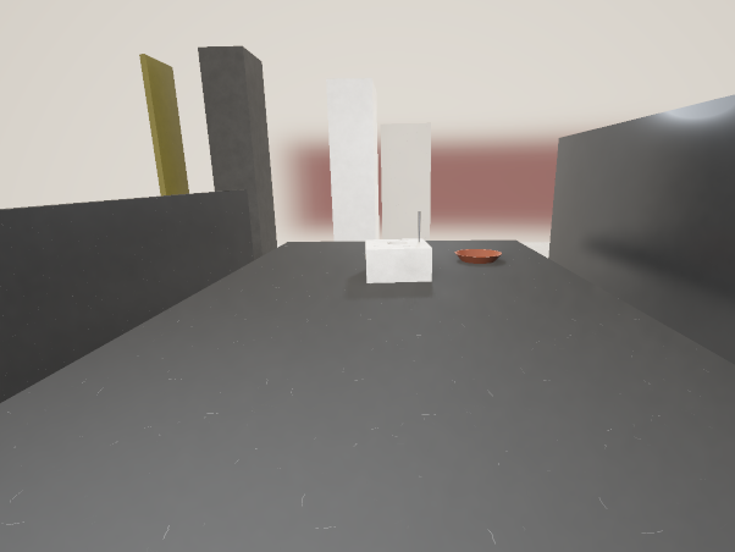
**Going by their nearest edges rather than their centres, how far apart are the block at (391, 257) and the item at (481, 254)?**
about 4.4in

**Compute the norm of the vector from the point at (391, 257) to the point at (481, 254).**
about 14.3in

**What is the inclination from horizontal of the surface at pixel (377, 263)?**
about 90 degrees

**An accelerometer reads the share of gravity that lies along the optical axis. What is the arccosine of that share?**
about 77 degrees

